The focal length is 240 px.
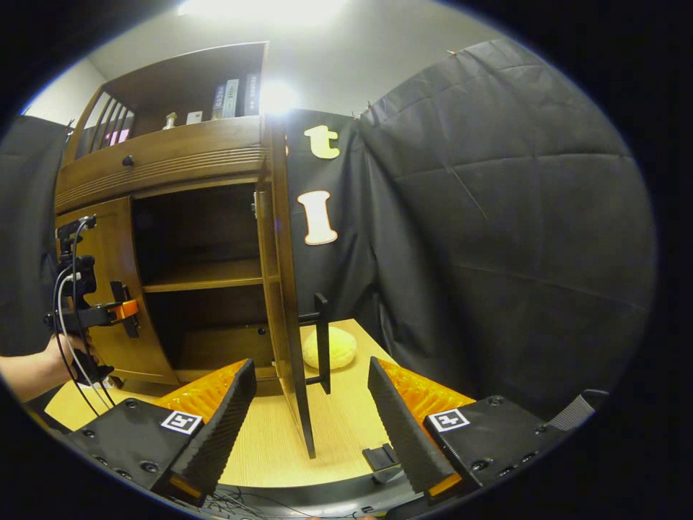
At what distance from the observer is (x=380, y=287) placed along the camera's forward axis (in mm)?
1137

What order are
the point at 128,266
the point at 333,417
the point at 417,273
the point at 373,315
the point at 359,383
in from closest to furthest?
the point at 128,266
the point at 333,417
the point at 359,383
the point at 417,273
the point at 373,315

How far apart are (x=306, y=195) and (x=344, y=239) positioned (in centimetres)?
32.7

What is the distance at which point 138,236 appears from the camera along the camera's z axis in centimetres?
33.9

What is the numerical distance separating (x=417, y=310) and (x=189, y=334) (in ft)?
3.13

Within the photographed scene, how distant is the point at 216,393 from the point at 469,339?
35.54 inches

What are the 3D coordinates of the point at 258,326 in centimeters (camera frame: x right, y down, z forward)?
(-33.0, 28.9, 81.2)

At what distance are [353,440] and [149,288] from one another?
56.4 cm

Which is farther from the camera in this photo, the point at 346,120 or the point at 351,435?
the point at 346,120

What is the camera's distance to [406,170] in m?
0.95

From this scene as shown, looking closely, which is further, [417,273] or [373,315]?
[373,315]

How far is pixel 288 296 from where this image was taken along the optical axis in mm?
161

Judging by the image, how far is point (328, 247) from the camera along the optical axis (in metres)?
1.19

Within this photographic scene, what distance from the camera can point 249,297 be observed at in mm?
813

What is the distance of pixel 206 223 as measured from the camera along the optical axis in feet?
2.22

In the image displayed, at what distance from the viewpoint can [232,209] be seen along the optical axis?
0.71 meters

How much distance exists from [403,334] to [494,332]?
477 mm

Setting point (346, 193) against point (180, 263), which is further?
point (346, 193)

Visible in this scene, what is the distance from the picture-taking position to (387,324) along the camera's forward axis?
1098mm

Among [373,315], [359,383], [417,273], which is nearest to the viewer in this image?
[359,383]

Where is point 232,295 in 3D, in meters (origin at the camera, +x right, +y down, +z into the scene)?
(-0.423, 0.153, 0.789)

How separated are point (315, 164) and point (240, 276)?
0.97 metres

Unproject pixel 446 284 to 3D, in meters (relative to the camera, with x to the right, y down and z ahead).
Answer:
(0.402, 0.105, 0.867)
